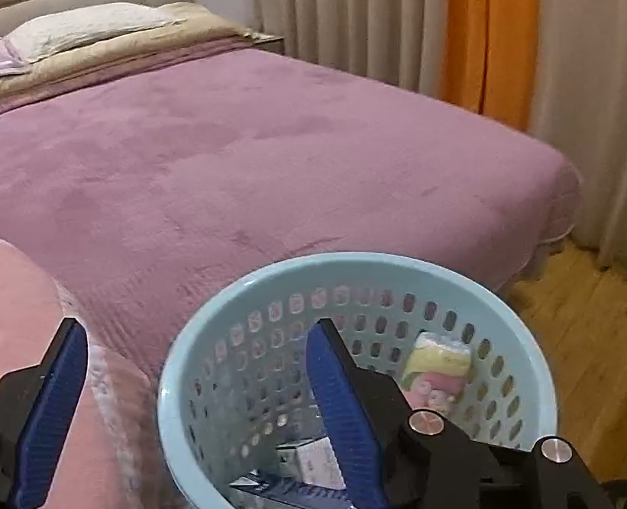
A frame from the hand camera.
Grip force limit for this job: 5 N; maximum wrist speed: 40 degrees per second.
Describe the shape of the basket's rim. The basket's rim is round.
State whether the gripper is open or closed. The gripper is open.
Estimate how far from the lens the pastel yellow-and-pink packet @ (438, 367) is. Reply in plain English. Seen from the camera, the pastel yellow-and-pink packet @ (438, 367) lies at a depth of 34.2cm.
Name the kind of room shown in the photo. A bedroom
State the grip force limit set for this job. 5 N
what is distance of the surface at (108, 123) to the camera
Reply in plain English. The range from the camera to the surface at (108, 123) is 110.9cm.
